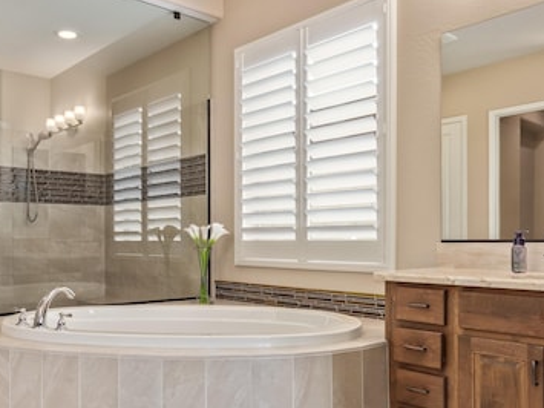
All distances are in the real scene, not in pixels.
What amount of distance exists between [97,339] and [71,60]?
2.05m

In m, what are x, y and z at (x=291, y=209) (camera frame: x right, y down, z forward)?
(0.12, 0.04, 3.37)

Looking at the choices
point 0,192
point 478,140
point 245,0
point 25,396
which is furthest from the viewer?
point 245,0

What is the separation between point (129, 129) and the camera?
3792 mm

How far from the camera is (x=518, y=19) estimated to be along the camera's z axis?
2.46m

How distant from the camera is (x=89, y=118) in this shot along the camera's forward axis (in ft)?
11.9

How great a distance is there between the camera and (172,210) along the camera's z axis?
3888mm

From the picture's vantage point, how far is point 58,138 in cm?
349

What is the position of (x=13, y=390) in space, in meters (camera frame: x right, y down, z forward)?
(-1.03, 0.74, 2.14)

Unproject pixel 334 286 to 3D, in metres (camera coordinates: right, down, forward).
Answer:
(0.36, 0.47, 3.14)

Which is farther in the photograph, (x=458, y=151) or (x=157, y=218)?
(x=157, y=218)

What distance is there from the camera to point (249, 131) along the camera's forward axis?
367cm

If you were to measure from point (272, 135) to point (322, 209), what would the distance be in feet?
2.08

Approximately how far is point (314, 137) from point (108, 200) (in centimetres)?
147

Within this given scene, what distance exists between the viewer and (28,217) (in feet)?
10.9

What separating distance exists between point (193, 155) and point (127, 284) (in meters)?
1.03

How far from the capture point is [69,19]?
3451 mm

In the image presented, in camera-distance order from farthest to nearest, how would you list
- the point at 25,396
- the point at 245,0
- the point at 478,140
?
the point at 245,0, the point at 478,140, the point at 25,396

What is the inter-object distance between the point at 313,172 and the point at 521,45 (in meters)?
1.25

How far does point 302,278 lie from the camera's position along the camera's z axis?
334 cm

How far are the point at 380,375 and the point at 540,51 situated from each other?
152 centimetres

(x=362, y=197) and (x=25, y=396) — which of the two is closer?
(x=25, y=396)

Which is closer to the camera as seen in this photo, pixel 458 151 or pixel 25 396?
pixel 25 396
